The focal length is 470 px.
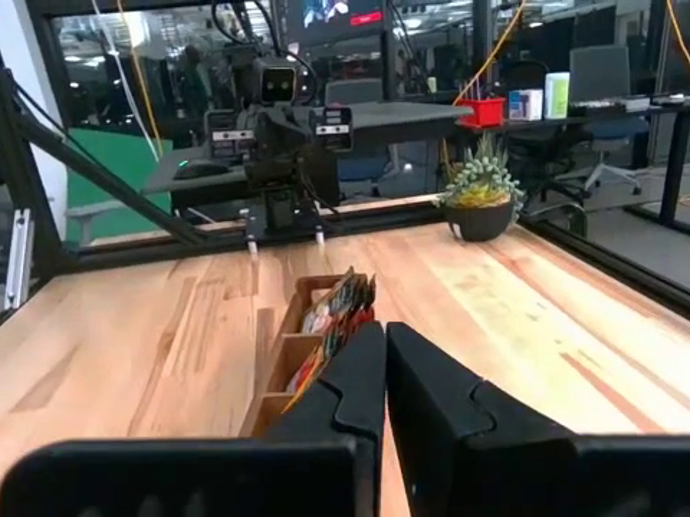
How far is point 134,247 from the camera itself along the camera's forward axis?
76.6 cm

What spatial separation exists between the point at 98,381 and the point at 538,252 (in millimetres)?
539

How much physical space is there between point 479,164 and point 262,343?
1.342ft

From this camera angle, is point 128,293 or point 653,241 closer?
point 128,293

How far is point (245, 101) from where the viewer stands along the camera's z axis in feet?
1.929

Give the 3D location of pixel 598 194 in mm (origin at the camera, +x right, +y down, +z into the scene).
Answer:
(2016, -508, 3672)

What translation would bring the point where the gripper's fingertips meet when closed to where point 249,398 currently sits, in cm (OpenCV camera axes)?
(-9.1, 9.9, 28.0)

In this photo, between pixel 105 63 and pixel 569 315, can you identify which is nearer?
pixel 569 315

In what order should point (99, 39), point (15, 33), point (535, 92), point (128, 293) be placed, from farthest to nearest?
point (99, 39) → point (15, 33) → point (535, 92) → point (128, 293)

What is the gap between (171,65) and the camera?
11.815 ft

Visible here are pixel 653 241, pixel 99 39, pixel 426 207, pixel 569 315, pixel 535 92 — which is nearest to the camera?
pixel 569 315

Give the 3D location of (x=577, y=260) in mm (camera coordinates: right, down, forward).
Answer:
(291, 3, 580)

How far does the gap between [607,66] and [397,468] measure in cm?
436.2

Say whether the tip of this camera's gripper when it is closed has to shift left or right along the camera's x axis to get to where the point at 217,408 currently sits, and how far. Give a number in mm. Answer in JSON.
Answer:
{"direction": "left", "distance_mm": 115}

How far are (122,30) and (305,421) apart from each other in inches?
166.29

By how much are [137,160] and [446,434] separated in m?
3.636

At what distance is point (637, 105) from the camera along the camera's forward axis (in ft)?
8.055

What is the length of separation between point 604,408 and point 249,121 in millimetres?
462

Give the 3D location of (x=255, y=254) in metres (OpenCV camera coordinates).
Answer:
(-0.137, -0.005, 0.714)

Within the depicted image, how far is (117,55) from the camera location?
357.0cm

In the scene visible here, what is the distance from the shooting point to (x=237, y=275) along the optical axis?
64.7 centimetres

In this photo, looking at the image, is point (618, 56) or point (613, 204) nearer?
point (613, 204)

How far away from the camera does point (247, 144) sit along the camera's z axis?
1.792 feet

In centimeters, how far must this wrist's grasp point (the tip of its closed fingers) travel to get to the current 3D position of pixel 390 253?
56.4

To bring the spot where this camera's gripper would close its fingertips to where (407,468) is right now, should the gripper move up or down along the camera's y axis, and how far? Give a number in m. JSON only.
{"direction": "down", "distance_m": 0.019}

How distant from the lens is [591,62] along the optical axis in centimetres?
371.4

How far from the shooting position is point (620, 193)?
3.657m
